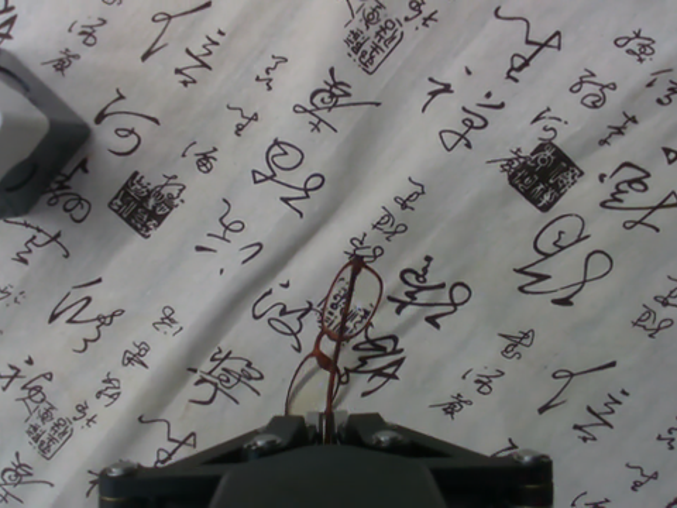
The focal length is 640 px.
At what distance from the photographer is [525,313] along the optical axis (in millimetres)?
359

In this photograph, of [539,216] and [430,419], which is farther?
[430,419]

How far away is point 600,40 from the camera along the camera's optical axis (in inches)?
13.22

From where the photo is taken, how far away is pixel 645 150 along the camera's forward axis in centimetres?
34.1

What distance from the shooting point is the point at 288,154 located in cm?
36.1

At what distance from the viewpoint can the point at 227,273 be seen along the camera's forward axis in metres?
0.375

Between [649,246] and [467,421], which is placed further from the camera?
[467,421]

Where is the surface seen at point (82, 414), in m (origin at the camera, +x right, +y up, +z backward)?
(-0.160, -0.100, -0.400)

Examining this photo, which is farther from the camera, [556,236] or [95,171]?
[95,171]

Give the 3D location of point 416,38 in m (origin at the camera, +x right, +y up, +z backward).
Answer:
(0.042, 0.117, -0.346)

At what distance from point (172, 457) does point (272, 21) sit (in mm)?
267

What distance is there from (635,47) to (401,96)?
12.3 centimetres

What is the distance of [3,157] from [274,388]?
193 millimetres

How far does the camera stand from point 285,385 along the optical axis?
38.2cm

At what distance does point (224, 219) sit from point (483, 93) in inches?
6.37

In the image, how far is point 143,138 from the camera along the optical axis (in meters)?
0.372

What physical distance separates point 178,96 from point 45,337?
0.559ft

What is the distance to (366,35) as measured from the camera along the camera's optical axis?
0.347 m

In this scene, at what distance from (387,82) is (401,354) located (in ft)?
0.508

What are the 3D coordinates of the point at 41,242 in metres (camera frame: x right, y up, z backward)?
(-0.180, 0.007, -0.388)

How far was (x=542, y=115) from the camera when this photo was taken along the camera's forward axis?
0.342 m
